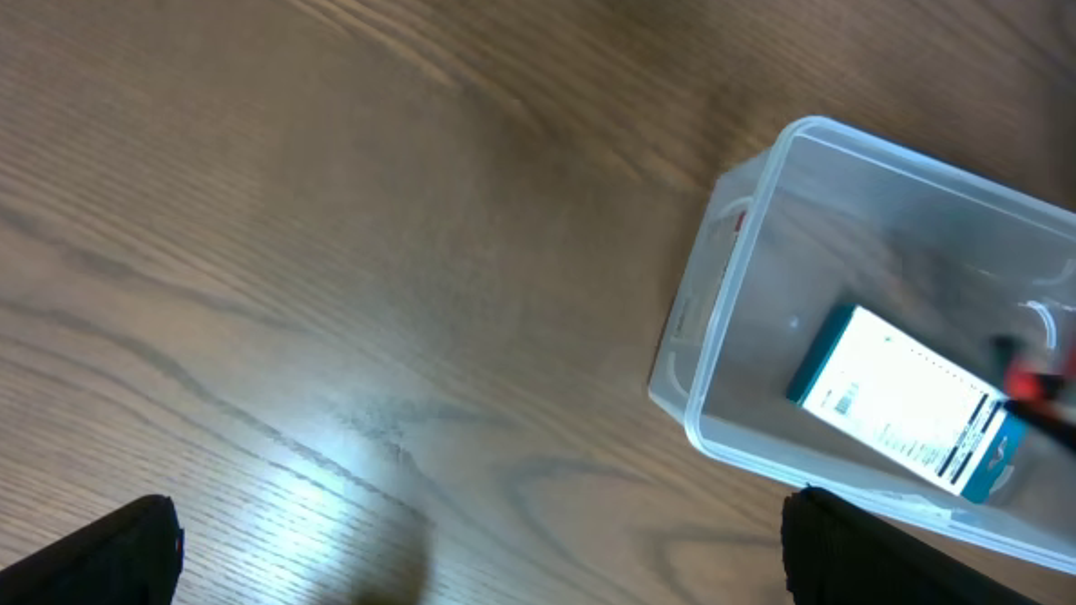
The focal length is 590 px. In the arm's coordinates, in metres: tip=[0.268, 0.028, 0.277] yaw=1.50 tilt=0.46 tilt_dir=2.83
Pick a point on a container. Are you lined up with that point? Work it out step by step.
Container: pixel (845, 218)
Going straight down, the gripper lands at: (447, 359)
Error right in the picture: about 0.274 m
Error up in the picture: about 0.097 m
Picture right, in the arm's axes = (cos(yaw), sin(yaw)) = (cos(1.50), sin(1.50)) = (0.071, 0.997)
Picture up, in the arm's axes = (-sin(yaw), cos(yaw)) = (-0.997, 0.071)
Move = error right * picture right + error up * picture up = 0.274 * (0.071, 0.997) + 0.097 * (-0.997, 0.071) = (-0.077, 0.280) m
Goal = tip + move = (0.268, 0.028) + (-0.077, 0.280) = (0.191, 0.308) m
Distance to move = sqrt((-0.077)^2 + 0.280^2) = 0.290 m
Lined up (within 0.02 m)? 0.290 >= 0.02, so no
